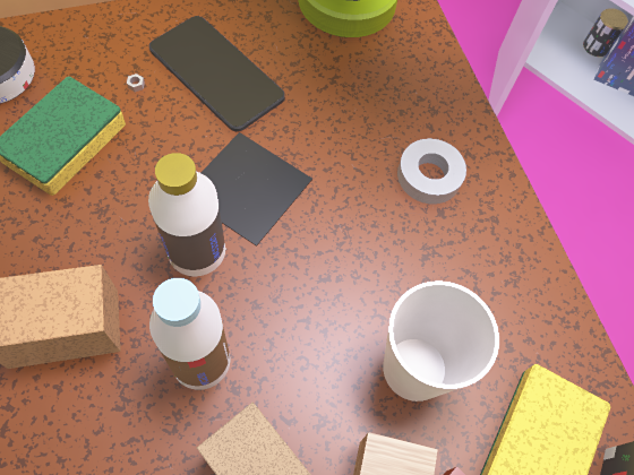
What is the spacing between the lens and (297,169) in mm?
645

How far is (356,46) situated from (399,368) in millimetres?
412

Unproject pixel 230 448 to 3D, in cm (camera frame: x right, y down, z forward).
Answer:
(-6.5, 15.9, 46.7)

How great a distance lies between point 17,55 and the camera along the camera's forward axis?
0.65m

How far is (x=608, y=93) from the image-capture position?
1.65 meters

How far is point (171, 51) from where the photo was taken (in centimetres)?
69.5

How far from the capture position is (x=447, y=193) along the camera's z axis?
62.5 centimetres

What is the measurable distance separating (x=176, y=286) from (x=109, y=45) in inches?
15.90

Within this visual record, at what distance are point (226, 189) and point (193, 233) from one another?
127 mm

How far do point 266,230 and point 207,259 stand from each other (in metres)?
0.07

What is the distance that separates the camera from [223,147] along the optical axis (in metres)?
0.65

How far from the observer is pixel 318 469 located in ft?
1.70

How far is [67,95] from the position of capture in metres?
0.64

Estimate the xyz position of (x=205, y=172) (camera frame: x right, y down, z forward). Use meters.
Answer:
(-0.113, -0.066, 0.636)

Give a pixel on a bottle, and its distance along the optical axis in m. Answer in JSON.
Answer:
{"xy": [187, 216], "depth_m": 0.493}

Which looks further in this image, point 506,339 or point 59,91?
point 59,91
